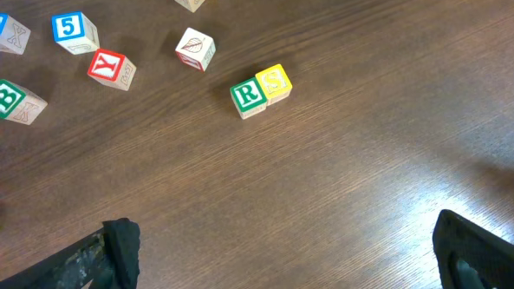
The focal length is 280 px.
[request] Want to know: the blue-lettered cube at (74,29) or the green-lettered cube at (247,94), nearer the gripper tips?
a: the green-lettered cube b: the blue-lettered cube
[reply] a: the green-lettered cube
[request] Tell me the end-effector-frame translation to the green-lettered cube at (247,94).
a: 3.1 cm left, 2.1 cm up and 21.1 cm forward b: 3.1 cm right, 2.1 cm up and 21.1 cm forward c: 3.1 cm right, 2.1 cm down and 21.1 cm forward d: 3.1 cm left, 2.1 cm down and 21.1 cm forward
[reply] d: 3.1 cm left, 2.1 cm down and 21.1 cm forward
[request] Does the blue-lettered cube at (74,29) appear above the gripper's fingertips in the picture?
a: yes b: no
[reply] a: yes
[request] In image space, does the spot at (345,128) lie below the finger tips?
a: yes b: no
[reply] b: no
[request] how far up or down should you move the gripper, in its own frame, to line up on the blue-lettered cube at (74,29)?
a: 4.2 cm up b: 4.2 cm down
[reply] a: 4.2 cm up
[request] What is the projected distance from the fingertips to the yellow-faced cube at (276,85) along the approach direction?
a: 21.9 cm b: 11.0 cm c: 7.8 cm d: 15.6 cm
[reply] a: 21.9 cm
